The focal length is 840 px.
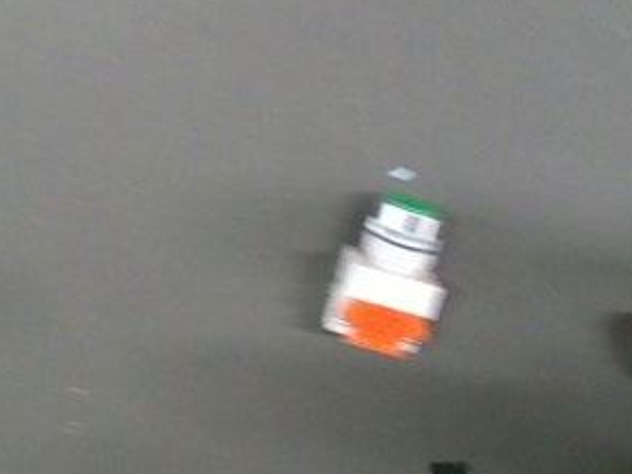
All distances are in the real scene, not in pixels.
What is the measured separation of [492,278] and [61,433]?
0.210 m

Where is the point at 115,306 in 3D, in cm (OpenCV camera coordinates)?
(-9.0, 3.1, 37.2)

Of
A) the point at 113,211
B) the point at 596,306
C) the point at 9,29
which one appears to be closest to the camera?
the point at 9,29

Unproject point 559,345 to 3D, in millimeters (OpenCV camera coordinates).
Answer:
(109, 49, 393)

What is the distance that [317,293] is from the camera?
378 millimetres

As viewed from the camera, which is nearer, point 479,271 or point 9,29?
point 9,29

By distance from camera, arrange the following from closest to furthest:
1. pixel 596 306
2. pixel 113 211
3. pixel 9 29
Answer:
pixel 9 29 → pixel 113 211 → pixel 596 306

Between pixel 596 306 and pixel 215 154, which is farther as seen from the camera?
pixel 596 306

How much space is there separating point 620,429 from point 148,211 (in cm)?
24.0

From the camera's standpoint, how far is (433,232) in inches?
13.89

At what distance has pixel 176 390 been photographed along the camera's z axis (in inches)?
15.17

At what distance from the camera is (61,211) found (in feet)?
1.174

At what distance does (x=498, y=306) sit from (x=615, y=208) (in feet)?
0.215

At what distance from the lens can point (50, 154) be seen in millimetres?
351

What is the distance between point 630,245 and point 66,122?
0.252 m

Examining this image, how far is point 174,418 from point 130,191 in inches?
4.31

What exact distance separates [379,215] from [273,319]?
0.071 meters

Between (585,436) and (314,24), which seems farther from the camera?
(585,436)

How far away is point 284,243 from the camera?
1.214 ft

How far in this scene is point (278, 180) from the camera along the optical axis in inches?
14.25

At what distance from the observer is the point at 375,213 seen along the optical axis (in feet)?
1.209

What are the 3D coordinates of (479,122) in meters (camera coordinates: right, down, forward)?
(0.069, -0.049, 0.362)

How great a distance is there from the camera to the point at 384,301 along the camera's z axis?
13.79 inches
